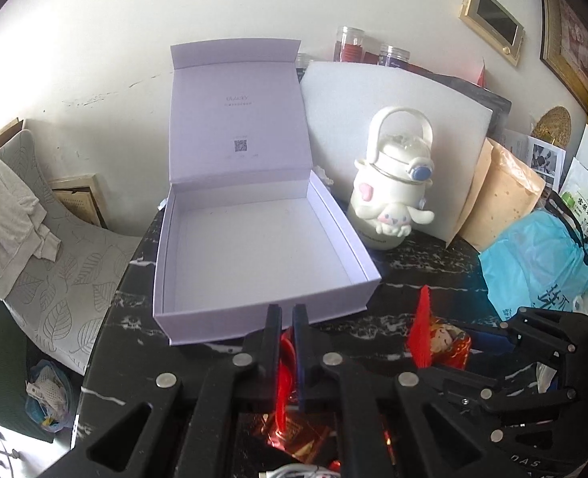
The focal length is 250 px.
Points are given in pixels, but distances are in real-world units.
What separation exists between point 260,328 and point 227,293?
0.207ft

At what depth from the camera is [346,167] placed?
38.8cm

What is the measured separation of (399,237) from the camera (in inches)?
12.62

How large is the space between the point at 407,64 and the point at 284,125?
0.27 metres

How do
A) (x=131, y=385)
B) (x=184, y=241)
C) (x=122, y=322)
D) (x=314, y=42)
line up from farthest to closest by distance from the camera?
1. (x=314, y=42)
2. (x=184, y=241)
3. (x=122, y=322)
4. (x=131, y=385)

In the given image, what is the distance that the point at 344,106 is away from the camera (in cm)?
35.0

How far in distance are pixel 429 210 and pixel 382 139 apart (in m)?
0.17

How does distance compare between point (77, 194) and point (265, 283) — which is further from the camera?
point (77, 194)

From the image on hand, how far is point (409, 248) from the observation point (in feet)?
1.19

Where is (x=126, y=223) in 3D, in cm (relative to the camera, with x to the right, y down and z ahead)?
(-62.6, -6.1, 76.5)

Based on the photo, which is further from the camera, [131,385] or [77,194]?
[77,194]

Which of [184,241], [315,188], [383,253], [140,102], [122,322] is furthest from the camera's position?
[140,102]

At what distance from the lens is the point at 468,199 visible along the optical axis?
33.4 cm

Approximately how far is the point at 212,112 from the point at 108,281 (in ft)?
1.86

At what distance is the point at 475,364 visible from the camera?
220 mm

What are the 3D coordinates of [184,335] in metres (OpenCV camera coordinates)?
(-0.107, 0.096, 0.213)

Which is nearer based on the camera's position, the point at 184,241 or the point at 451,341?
the point at 451,341

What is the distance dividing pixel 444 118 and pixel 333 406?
392mm

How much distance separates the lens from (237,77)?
0.35m

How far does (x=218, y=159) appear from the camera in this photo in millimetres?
345

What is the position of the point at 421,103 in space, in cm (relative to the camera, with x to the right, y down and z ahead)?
(19.0, -20.2, 29.1)

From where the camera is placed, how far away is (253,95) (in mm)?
360

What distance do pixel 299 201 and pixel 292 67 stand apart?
0.850 feet
